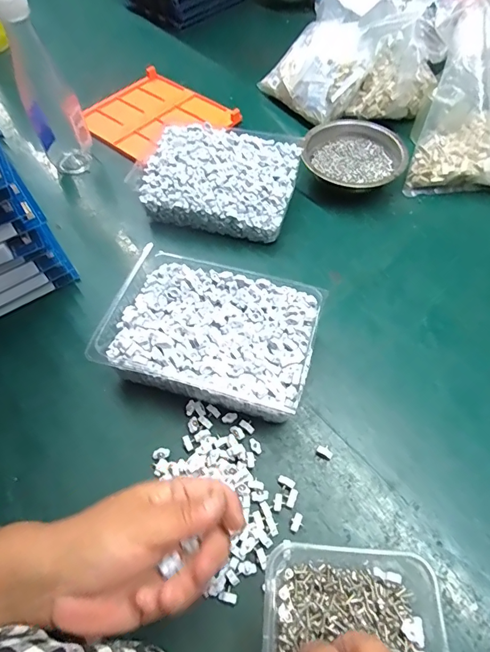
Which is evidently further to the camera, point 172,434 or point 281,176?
point 281,176

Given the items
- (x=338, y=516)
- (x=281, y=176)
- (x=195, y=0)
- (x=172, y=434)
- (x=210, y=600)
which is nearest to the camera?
(x=210, y=600)

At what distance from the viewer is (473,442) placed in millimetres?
346

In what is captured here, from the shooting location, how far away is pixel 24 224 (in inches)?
14.01

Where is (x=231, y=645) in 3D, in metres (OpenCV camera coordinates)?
(-0.009, 0.222, 0.284)

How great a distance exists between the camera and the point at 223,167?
0.466m

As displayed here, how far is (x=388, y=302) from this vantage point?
43.0cm

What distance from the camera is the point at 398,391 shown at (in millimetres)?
378

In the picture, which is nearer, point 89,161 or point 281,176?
point 281,176

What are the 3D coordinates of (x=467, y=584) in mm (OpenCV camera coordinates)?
(163, 189, 298)

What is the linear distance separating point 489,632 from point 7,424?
1.356 feet

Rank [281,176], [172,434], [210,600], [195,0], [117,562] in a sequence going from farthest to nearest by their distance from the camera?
[195,0] > [281,176] > [172,434] > [210,600] > [117,562]

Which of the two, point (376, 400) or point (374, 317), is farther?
point (374, 317)

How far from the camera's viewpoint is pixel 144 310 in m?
0.375

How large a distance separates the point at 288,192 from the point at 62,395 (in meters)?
0.319

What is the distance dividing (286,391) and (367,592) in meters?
0.150

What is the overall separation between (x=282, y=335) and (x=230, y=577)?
0.193 meters

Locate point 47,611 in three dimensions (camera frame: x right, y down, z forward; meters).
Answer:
(-0.112, 0.162, 0.232)

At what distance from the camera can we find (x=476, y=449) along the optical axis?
0.343m

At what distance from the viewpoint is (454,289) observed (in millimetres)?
436

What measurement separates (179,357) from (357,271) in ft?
0.737

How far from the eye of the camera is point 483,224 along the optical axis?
48.9cm

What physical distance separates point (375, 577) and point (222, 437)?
0.152 meters
